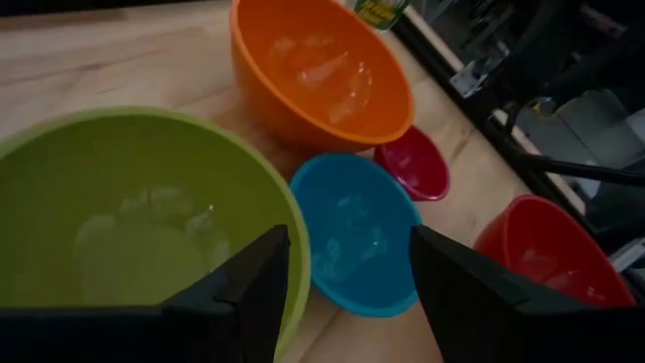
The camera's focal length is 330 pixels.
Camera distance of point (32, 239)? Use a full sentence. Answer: Point (32, 239) sits 0.20m from the camera.
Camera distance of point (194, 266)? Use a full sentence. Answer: Point (194, 266) sits 0.27m from the camera.
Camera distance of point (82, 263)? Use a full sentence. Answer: Point (82, 263) sits 0.23m from the camera.
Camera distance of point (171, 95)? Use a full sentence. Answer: Point (171, 95) sits 0.34m from the camera.
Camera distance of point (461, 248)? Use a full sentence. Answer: Point (461, 248) sits 0.09m from the camera.
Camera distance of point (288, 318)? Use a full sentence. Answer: Point (288, 318) sits 0.22m from the camera.
